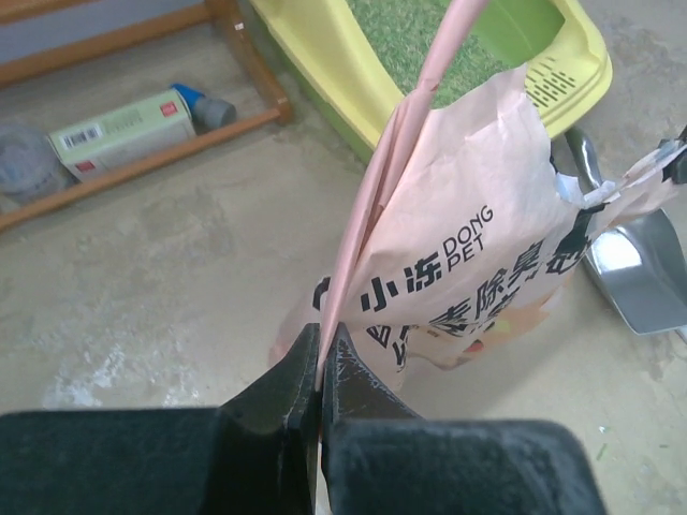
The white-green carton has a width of 0.04 m.
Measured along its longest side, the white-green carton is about 0.11 m.
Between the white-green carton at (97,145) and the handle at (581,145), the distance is 0.46 m.
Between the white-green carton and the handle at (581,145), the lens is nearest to the white-green carton.
